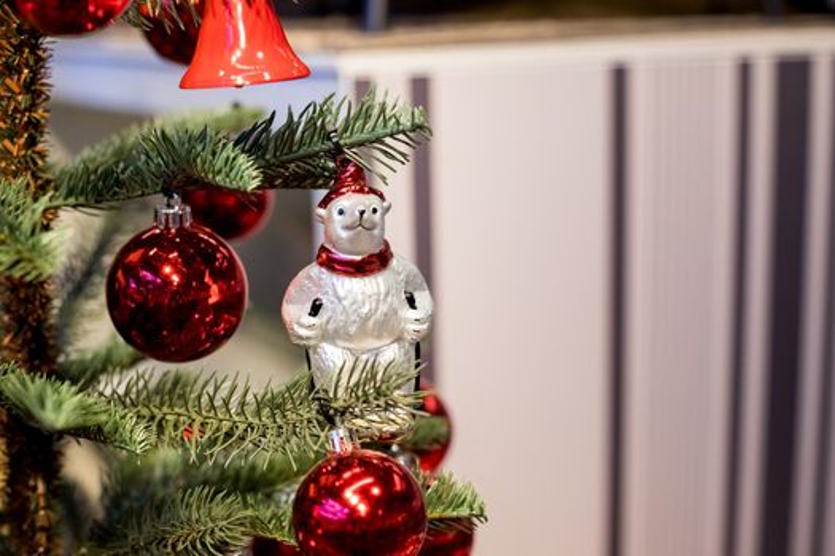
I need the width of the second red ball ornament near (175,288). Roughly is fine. 6 centimeters
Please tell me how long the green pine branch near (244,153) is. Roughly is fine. 16 centimeters
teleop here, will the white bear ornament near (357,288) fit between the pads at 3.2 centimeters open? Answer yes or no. No
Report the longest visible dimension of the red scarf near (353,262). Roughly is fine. 3 centimeters
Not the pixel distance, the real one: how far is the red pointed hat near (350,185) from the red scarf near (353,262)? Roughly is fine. 3 centimeters
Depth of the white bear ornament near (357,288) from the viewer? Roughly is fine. 71 centimeters
